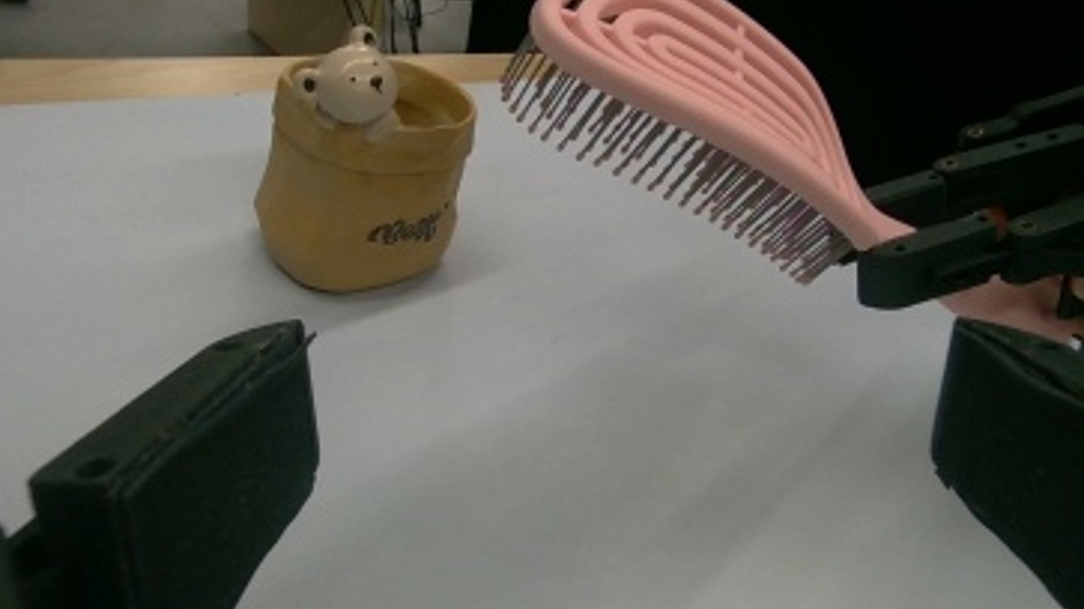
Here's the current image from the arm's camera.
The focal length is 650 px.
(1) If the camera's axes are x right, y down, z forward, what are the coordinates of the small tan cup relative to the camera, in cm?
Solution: (-7.3, -4.8, 24.0)
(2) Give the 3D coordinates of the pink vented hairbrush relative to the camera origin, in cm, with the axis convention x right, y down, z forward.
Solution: (3.5, -4.7, 15.8)
